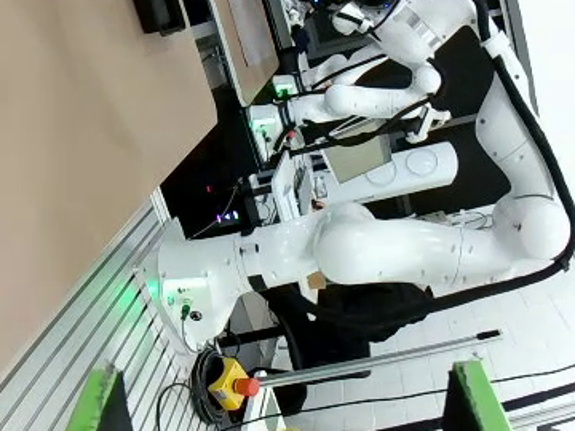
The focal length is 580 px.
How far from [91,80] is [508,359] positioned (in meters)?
3.62

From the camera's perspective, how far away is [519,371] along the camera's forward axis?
3.46 metres

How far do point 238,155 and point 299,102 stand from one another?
0.29 meters

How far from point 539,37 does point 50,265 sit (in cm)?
469.4

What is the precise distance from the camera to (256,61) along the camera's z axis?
2299 mm

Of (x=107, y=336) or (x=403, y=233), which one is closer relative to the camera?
(x=107, y=336)

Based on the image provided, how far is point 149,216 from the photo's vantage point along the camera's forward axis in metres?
1.00

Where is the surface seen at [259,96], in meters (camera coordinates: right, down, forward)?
(-0.119, -0.503, 2.409)

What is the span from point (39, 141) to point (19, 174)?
0.164ft

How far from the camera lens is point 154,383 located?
88.9 centimetres

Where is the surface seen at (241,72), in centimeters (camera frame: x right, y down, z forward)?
(-16.1, -50.4, 199.4)

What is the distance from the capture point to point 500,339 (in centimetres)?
380.4

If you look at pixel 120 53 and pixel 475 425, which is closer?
pixel 475 425

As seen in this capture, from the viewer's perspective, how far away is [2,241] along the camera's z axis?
0.41 metres

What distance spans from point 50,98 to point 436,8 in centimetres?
66.8

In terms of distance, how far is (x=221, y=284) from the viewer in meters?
1.01

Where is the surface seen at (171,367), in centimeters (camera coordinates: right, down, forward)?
(-20.1, 26.4, 96.6)

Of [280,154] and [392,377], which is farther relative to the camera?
[392,377]

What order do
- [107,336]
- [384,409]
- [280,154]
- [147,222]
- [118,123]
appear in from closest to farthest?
[118,123] < [107,336] < [147,222] < [280,154] < [384,409]

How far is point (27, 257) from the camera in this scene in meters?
0.43

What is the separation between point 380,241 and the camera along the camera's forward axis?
93.0 centimetres

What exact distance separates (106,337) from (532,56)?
4.49 meters

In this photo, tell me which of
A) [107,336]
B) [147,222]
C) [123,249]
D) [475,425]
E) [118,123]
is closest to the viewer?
[475,425]
